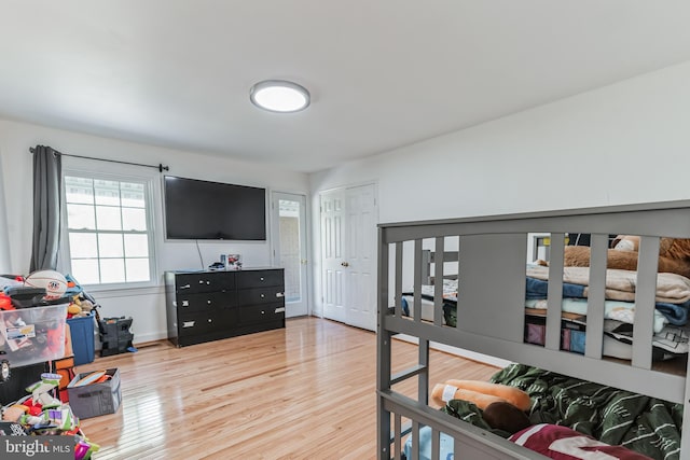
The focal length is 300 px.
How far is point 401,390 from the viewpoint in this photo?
240 cm

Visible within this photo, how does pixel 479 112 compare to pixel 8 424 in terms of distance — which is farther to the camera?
pixel 479 112

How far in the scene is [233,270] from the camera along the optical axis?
12.6 feet

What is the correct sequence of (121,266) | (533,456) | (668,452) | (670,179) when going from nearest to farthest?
(533,456), (668,452), (670,179), (121,266)

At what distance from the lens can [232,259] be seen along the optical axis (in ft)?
13.4

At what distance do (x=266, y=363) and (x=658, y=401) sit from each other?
2778 mm

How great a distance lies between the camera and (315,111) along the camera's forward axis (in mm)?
2656

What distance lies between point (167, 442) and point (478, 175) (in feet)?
10.7

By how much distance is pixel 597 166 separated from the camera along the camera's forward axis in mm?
2301

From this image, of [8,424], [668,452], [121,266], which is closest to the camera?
[668,452]

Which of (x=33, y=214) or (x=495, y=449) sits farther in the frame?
(x=33, y=214)

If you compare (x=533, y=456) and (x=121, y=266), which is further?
(x=121, y=266)

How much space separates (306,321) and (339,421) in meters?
2.77

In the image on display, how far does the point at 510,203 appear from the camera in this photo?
279 centimetres

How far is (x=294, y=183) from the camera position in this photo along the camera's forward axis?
493 centimetres

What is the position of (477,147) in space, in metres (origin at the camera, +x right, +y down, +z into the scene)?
(1.32, -0.83, 3.00)

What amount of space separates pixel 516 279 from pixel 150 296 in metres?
4.05

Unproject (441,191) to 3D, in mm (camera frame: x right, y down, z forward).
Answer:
(1062, -427, 3307)

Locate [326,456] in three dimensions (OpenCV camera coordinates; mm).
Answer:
(-106, 1267, 1681)

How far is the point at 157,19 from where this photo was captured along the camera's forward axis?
59.8 inches

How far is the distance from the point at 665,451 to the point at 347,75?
7.74ft

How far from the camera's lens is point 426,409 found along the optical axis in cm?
109

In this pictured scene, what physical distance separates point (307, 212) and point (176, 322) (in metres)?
2.48
